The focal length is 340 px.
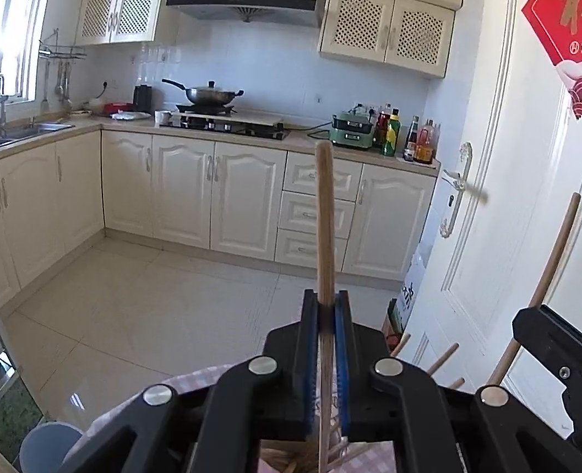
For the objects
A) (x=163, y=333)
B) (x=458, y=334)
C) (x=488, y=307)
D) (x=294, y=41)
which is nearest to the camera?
(x=488, y=307)

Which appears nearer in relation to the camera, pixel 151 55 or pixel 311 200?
pixel 311 200

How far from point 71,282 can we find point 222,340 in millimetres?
948

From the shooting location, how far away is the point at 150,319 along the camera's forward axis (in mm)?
1488

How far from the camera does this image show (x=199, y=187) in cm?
188.1

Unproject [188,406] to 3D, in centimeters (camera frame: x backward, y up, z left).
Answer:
(-7.4, -4.2, 2.6)

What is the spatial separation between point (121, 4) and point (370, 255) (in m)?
2.346

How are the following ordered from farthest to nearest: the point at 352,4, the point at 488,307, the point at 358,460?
the point at 352,4, the point at 488,307, the point at 358,460

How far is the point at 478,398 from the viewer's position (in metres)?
0.063

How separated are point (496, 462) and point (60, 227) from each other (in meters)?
2.066

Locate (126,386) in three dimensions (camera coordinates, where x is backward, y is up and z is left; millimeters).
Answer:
(-1120, -583, 647)

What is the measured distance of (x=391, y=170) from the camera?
1.701 meters

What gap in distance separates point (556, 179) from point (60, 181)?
2.040 m

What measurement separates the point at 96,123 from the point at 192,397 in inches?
85.43

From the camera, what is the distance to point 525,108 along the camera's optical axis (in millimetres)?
511

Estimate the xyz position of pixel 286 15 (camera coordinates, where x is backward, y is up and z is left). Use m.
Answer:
(-1.658, 1.257, 0.055)

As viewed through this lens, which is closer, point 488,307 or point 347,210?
point 488,307

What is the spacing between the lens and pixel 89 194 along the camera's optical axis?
1830 mm

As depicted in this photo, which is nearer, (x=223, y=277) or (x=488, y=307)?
(x=488, y=307)

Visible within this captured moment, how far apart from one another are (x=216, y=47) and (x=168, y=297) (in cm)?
163.1

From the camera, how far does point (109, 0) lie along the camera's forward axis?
66.71 inches

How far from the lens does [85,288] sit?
158.3cm

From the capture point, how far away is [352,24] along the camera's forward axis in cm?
163.4
